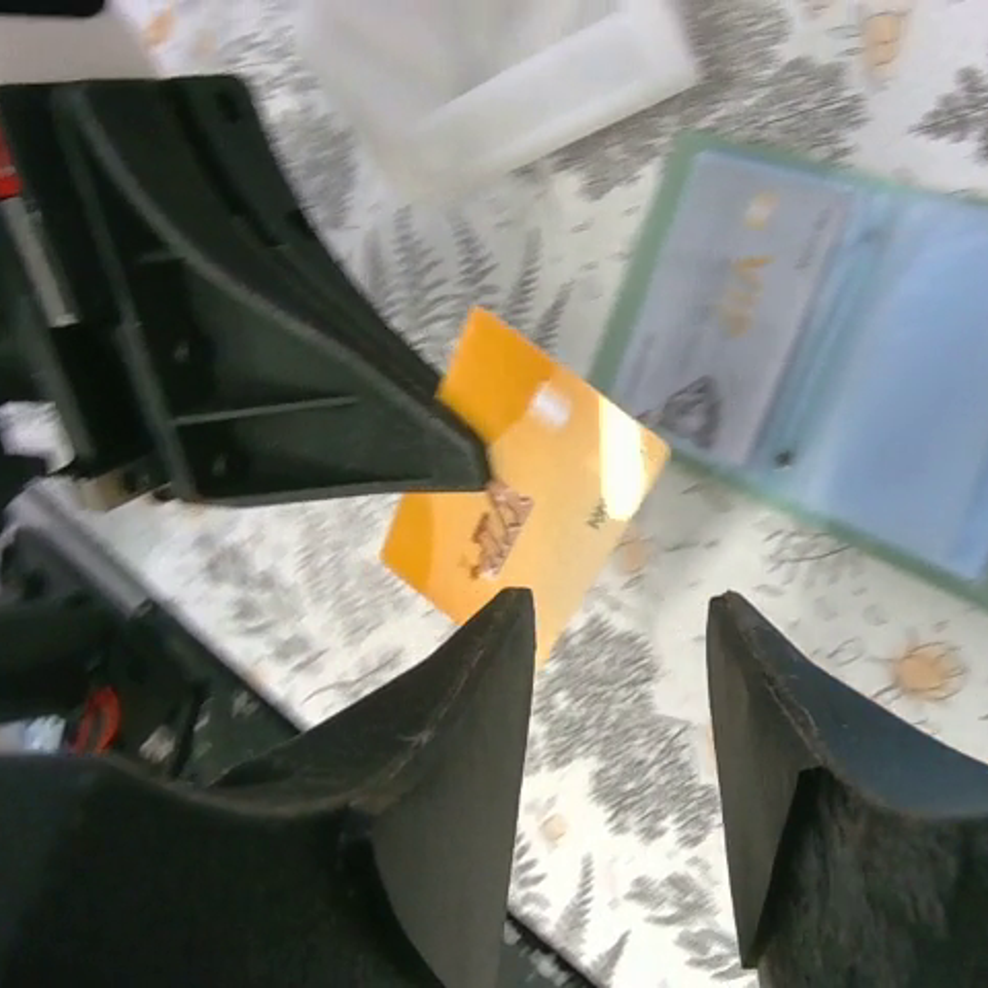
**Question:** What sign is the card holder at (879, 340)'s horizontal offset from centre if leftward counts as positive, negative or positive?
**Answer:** Negative

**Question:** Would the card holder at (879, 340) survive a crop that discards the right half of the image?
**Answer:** No

